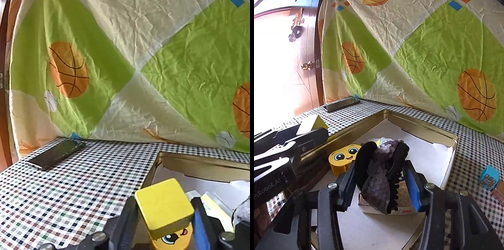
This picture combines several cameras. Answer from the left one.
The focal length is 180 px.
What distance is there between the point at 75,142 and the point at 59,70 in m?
0.205

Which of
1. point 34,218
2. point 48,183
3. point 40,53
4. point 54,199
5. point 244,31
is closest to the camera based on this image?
point 34,218

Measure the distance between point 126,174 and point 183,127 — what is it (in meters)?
0.215

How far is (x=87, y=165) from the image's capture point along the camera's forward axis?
0.369m

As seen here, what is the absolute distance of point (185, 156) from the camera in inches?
11.91

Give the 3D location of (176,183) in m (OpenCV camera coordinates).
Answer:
(0.032, 0.037, 0.106)

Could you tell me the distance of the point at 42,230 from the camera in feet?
0.626

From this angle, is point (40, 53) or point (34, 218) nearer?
point (34, 218)

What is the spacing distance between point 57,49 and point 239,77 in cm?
47.8

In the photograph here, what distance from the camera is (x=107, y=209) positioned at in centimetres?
23.8

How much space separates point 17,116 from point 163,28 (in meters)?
0.487

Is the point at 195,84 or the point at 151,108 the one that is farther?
the point at 151,108

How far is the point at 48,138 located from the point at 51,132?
2.9 cm

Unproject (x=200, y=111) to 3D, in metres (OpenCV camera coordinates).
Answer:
(0.185, -0.036, 0.419)

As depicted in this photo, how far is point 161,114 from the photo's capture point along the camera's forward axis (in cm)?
45.9

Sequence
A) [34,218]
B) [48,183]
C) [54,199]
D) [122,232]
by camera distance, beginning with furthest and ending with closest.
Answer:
[48,183], [54,199], [34,218], [122,232]

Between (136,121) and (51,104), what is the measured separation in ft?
0.848

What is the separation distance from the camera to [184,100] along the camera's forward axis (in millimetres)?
423

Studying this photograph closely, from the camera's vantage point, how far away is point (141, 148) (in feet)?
1.519

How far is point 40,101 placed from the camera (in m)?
0.526

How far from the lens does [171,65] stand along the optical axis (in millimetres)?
403

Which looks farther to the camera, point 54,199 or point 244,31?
point 244,31

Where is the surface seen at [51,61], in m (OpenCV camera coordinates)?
(-0.212, -0.183, 0.460)
